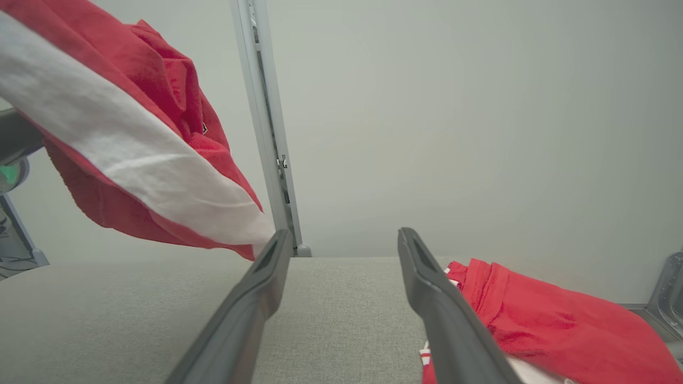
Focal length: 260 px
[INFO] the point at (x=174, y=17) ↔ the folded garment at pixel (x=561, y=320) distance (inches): 34.3
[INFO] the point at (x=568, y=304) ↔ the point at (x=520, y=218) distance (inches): 16.9
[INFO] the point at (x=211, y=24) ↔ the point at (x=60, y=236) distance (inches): 35.7
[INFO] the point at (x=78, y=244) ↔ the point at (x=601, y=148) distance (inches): 60.5
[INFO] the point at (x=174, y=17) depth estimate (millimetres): 596
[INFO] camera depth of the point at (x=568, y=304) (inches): 10.6
